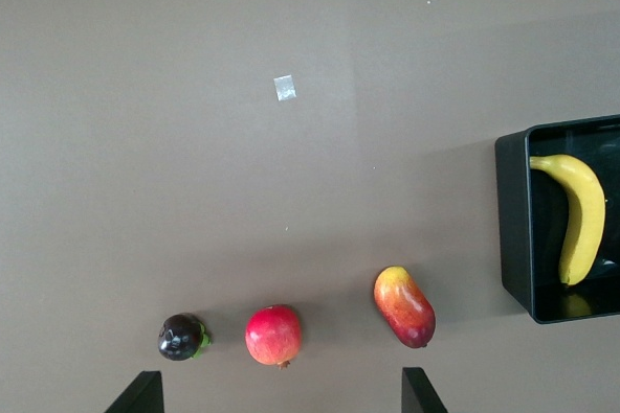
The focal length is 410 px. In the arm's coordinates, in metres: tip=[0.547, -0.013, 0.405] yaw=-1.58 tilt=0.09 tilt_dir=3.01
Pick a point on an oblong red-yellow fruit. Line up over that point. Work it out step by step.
Oblong red-yellow fruit: at (403, 304)
Spot straight below the gripper: (306, 216)
Offset right in the image: about 0.129 m
Offset up in the image: about -0.115 m
Image right, in the arm's axes = (cos(yaw), sin(yaw)) = (cos(-1.58), sin(-1.58)) = (-0.009, -1.000)
Image up, in the arm's axes = (-sin(yaw), cos(yaw)) = (1.000, -0.009)
Move = offset right * image right + offset up * image up = 0.129 * (-0.009, -1.000) + (-0.115) * (1.000, -0.009) = (-0.116, -0.128) m
Target = tip + move = (0.547, -0.013) + (-0.116, -0.128) = (0.431, -0.141) m
Length of the move = sqrt((-0.116)^2 + (-0.128)^2) = 0.173 m
Already lined up (within 0.02 m)? 0.173 >= 0.02, so no
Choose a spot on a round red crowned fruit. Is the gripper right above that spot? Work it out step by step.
Round red crowned fruit: at (272, 327)
Spot straight below the gripper: (306, 216)
Offset right in the image: about -0.046 m
Offset up in the image: about -0.138 m
Image right, in the arm's axes = (cos(yaw), sin(yaw)) = (cos(-1.58), sin(-1.58)) = (-0.009, -1.000)
Image up, in the arm's axes = (-sin(yaw), cos(yaw)) = (1.000, -0.009)
Move = offset right * image right + offset up * image up = -0.046 * (-0.009, -1.000) + (-0.138) * (1.000, -0.009) = (-0.138, 0.047) m
Target = tip + move = (0.547, -0.013) + (-0.138, 0.047) = (0.409, 0.034) m
Length of the move = sqrt((-0.138)^2 + 0.047^2) = 0.146 m
Lined up (within 0.02 m)? 0.146 >= 0.02, so no
